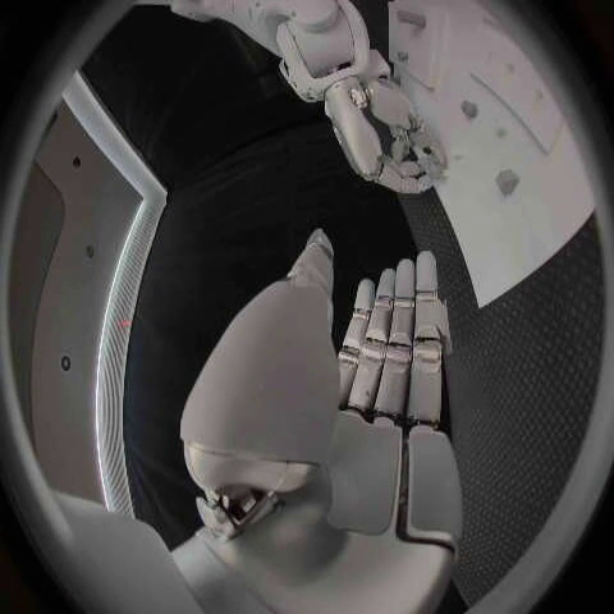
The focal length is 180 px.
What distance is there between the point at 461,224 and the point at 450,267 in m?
0.060

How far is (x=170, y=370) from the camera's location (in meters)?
0.793

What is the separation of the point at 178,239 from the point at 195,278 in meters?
0.454

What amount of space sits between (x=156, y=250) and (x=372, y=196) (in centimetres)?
171.5

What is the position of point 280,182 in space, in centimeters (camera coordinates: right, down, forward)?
(-18.4, -63.7, 99.0)

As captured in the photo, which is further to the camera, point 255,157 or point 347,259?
point 255,157

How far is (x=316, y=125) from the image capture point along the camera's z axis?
3.643 ft

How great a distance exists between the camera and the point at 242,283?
83.8 cm

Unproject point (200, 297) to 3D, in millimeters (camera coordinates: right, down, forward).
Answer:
(-622, -48, 876)

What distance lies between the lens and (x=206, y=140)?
1.059 meters

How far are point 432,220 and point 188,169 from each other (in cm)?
192.3

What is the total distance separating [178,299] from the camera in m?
0.916

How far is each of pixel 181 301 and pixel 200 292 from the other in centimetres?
17.2

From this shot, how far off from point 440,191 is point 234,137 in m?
1.592

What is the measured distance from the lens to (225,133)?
1.066m

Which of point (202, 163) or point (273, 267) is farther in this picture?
point (202, 163)

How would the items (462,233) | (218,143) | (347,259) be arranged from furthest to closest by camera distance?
1. (218,143)
2. (347,259)
3. (462,233)

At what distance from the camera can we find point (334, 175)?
3.015 feet

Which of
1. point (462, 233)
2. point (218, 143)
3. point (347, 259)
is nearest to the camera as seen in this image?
point (462, 233)

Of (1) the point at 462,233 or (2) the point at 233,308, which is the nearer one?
(1) the point at 462,233

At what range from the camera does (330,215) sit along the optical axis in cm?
84.3

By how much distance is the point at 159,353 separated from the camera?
0.844m

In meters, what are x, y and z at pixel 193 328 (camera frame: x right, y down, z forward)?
(-0.636, 0.089, 0.831)
